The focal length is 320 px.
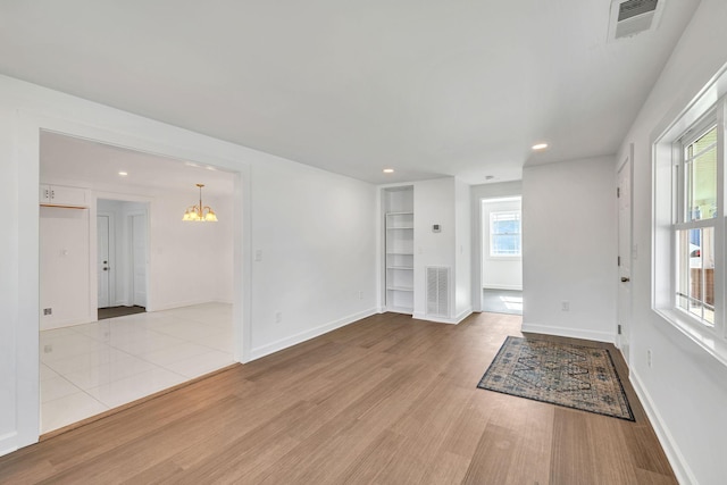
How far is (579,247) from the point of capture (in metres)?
4.30

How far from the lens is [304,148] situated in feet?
12.0

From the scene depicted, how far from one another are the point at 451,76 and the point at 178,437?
3016 millimetres

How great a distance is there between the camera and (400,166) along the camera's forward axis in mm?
4520

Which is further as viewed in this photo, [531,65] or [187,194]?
[187,194]

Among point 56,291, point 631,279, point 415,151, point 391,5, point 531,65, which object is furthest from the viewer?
point 56,291

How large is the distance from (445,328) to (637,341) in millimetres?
2445

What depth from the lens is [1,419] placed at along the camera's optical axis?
6.67 ft

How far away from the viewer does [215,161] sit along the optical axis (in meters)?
3.29

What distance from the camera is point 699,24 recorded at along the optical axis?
4.89 ft

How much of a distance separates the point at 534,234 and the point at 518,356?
179 cm

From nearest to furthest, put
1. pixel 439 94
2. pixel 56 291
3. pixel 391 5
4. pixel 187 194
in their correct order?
pixel 391 5, pixel 439 94, pixel 56 291, pixel 187 194

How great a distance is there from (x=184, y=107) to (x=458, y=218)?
406cm

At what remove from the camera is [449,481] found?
1.80m

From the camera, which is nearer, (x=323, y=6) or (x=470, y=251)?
(x=323, y=6)

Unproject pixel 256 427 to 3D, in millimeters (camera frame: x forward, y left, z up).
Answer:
(2336, 772, -1332)

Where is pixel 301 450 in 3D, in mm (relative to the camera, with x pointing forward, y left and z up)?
(2082, 397, -1333)

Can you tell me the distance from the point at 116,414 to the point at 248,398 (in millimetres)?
974

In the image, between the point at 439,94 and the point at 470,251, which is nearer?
the point at 439,94

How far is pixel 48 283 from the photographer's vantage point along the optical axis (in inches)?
202

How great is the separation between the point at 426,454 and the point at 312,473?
701 mm

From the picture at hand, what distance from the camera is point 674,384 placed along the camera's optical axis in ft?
6.25

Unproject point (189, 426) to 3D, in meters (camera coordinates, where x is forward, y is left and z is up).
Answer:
(2.36, 1.27, -1.34)
